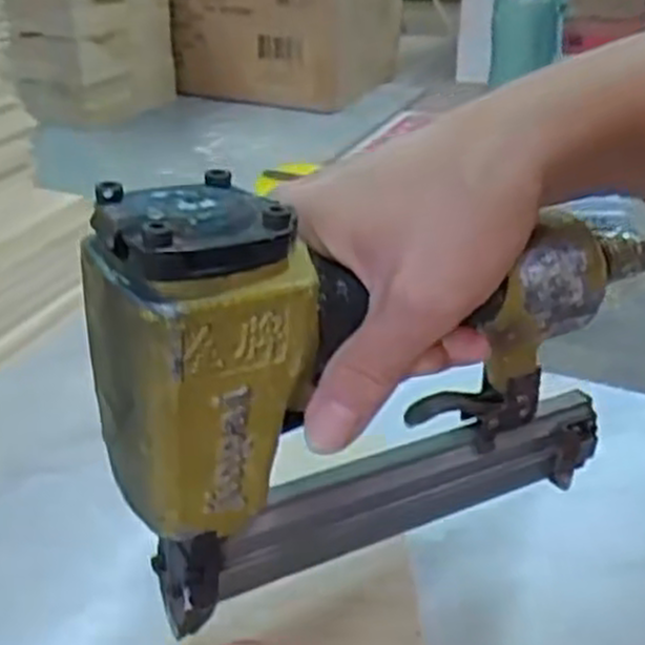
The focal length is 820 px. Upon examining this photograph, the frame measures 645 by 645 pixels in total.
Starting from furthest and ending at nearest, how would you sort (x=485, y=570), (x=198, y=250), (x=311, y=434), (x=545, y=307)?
(x=485, y=570) → (x=545, y=307) → (x=311, y=434) → (x=198, y=250)

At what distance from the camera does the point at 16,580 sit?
0.419m

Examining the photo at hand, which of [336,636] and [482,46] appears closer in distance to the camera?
[336,636]

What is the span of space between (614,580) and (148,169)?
2.403ft

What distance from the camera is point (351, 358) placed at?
0.858ft

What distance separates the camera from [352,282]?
0.270m

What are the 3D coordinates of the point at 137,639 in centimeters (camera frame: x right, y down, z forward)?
(-8.9, 15.3, 38.9)

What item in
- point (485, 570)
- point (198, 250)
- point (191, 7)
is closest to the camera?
point (198, 250)

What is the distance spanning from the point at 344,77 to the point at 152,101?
1.017ft

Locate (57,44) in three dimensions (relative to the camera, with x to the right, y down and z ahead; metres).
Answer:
(-0.368, -0.386, 1.111)

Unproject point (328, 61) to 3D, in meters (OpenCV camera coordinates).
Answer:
(0.008, -0.400, 1.266)

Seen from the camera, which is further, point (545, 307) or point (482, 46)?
point (482, 46)

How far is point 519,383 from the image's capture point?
0.350 m

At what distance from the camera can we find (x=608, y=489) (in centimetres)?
49.5

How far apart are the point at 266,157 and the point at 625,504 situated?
0.730 m

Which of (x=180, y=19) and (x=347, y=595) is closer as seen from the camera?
(x=347, y=595)

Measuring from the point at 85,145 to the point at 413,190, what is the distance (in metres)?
0.787

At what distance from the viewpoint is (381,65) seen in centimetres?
141.1

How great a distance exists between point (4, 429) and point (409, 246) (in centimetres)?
37.7

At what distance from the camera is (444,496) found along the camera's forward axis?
35.4cm

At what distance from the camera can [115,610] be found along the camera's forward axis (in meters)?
0.402

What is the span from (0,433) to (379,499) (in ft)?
0.999

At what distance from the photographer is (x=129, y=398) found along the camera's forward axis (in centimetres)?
23.3
